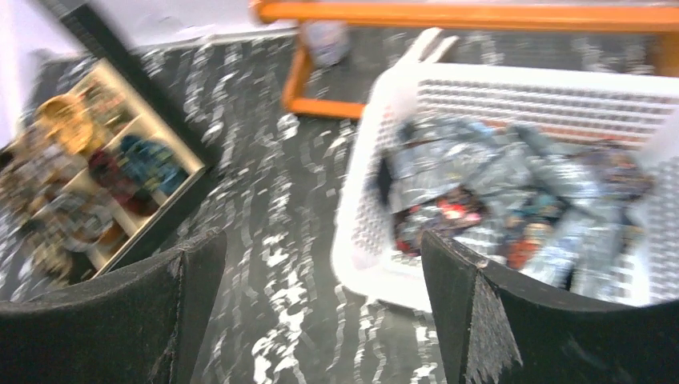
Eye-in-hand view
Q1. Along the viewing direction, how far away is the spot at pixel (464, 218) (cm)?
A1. 41.5

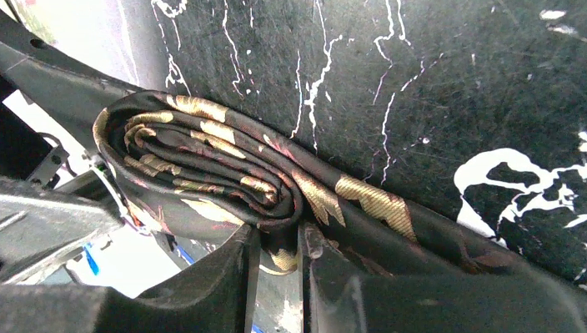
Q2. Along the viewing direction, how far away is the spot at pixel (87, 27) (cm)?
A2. 23.4

